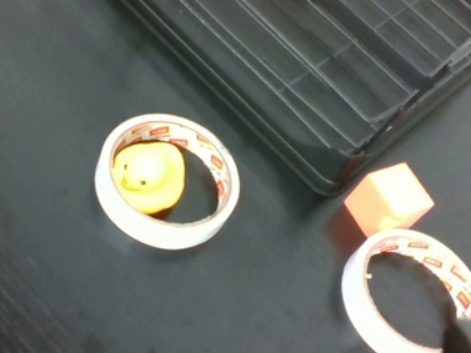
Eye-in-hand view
Before I do anything, I need to know how wide the orange cube at pixel (390, 198) is. (Unit: inches) Answer in a sentence.
=> The orange cube at pixel (390, 198) has a width of 2.0 inches.
Jaw opening for the tape roll at pixel (151, 231) in inches? Answer in a sentence.
=> A gripper closing on the tape roll at pixel (151, 231) needs an opening of about 3.5 inches.
Camera distance of the tape roll at pixel (151, 231) in inches? Answer in a sentence.
=> Looking through the camera, the tape roll at pixel (151, 231) is about 18.2 inches away.
What distance separates the orange cube at pixel (390, 198) from the camera in inches? Answer in a sentence.
=> The depth at the orange cube at pixel (390, 198) is 20.1 inches.
